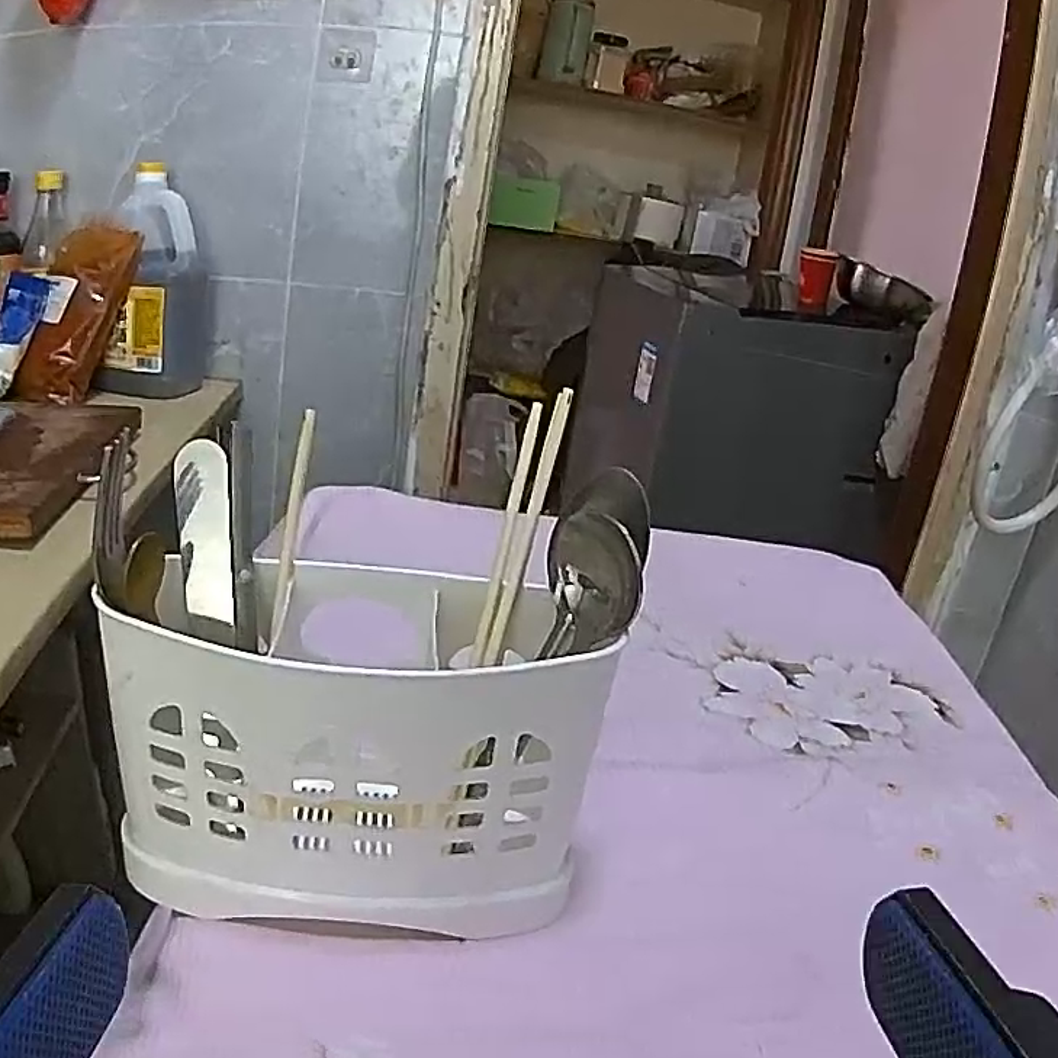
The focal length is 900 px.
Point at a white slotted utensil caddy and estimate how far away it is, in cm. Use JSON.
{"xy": [280, 784], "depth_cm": 30.0}
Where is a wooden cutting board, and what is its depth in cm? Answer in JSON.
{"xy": [6, 484], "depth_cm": 57.5}
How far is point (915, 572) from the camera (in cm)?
119.3
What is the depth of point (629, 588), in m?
0.303
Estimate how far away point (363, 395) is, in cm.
99.4
